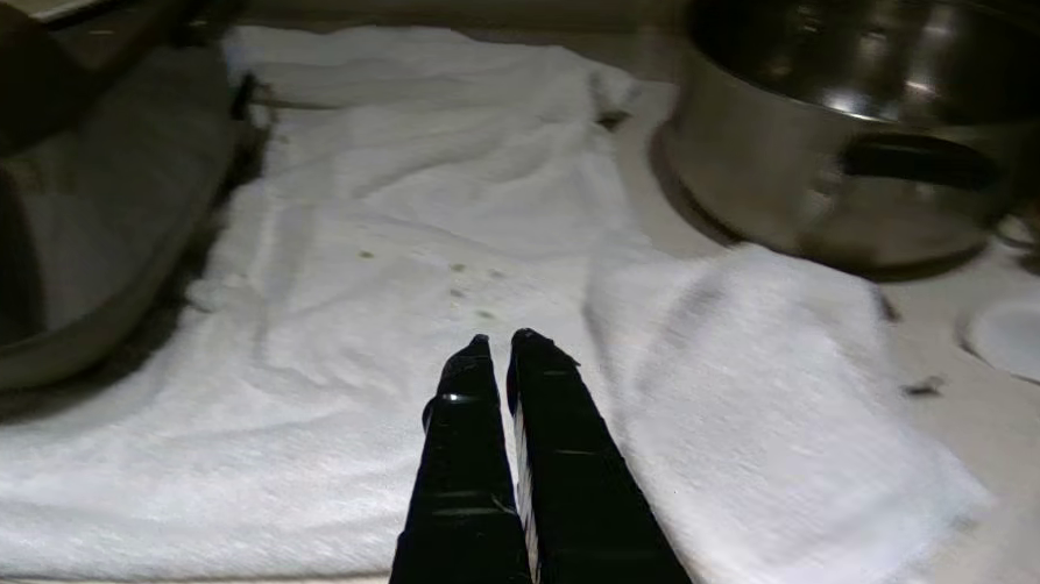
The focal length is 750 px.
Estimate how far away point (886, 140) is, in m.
0.395
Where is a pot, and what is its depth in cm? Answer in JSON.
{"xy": [877, 98], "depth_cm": 57.7}
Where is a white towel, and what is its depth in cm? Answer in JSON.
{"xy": [809, 497], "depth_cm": 34.4}
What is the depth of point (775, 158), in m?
0.460
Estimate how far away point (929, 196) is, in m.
0.441
